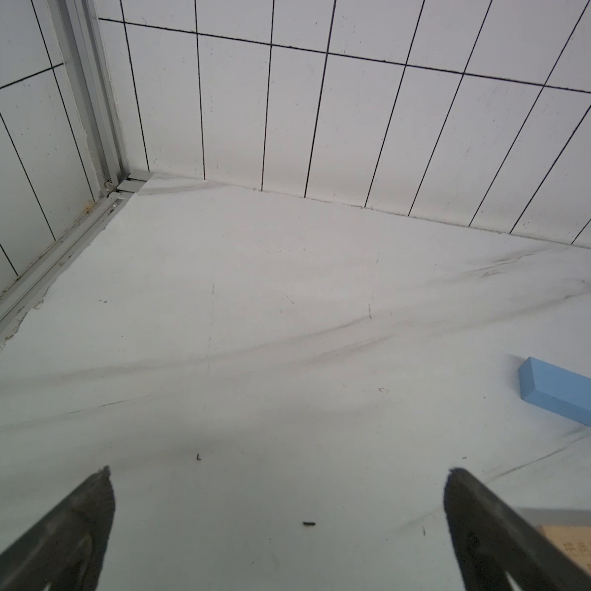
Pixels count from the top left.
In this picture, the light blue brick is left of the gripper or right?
Right.
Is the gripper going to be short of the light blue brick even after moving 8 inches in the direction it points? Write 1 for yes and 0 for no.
0
